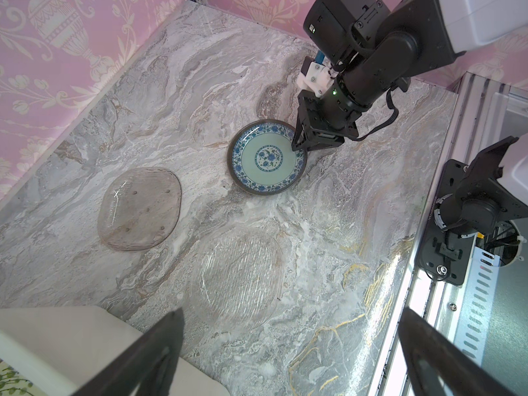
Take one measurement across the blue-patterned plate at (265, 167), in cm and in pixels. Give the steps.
True size ≈ 14.6 cm
Edge pixels: (248, 125), (283, 190)
Apparent size = √((283 − 248)² + (190 − 125)²) = 74 px
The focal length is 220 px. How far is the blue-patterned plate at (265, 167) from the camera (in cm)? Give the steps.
Depth = focal length × true size ÷ apparent size = 220 × 14.6 ÷ 74 = 43.4 cm
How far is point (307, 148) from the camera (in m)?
0.417
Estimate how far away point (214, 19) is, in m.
0.569
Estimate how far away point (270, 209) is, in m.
0.402
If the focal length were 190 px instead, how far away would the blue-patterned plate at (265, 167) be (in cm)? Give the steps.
Depth = focal length × true size ÷ apparent size = 190 × 14.6 ÷ 74 = 37.5 cm
